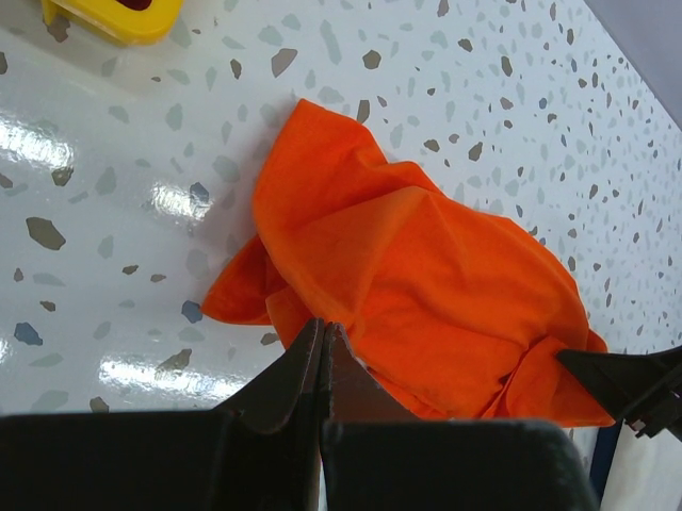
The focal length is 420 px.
### Please determine how far apart the spot at [116, 54] and the spot at [18, 361] are.
A: 18.0 cm
B: 36.1 cm
A

### distance the spot at [265, 59] and the spot at [288, 328]
A: 13.0 cm
B: 18.5 cm
B

### Estimate the true distance between the spot at [347, 42] and the spot at [339, 259].
A: 79.2 cm
B: 8.3 cm
C: 37.3 cm
D: 17.5 cm
D

### I need to know which is nearer the camera, the spot at [347, 42] or the spot at [18, 361].
A: the spot at [18, 361]
B: the spot at [347, 42]
A

### Seen from the camera, which is farther off, the spot at [339, 259] or the spot at [554, 480]?
A: the spot at [339, 259]
B: the spot at [554, 480]
A

### What's the range from the camera to the spot at [265, 59]?
A: 28.7 cm
B: 52.0 cm
A

